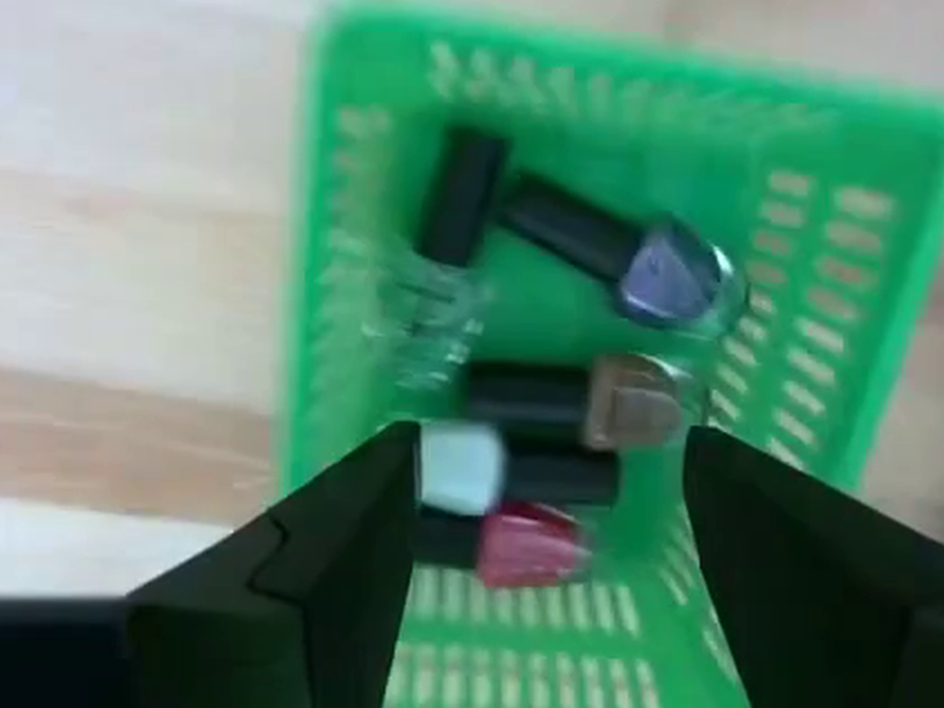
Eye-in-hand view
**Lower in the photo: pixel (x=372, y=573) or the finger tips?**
Pixel (x=372, y=573)

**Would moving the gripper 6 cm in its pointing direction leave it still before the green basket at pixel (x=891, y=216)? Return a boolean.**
False

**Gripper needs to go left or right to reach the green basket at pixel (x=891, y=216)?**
right

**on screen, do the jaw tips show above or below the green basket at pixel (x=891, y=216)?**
Below

